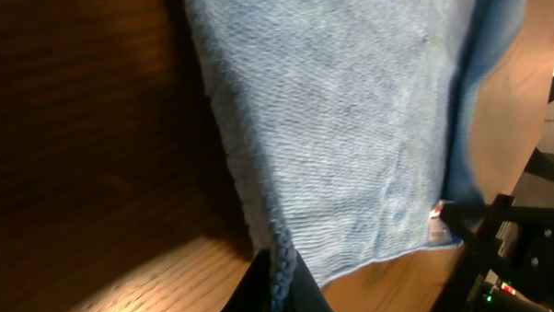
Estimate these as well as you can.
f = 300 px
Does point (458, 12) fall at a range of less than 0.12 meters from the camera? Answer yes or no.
no
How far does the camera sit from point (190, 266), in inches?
3.9 inches
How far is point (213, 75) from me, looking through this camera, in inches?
3.6 inches
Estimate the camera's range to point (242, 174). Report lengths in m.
0.105 meters
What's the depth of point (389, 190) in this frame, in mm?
181 millimeters
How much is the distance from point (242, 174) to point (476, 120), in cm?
28.8 centimeters
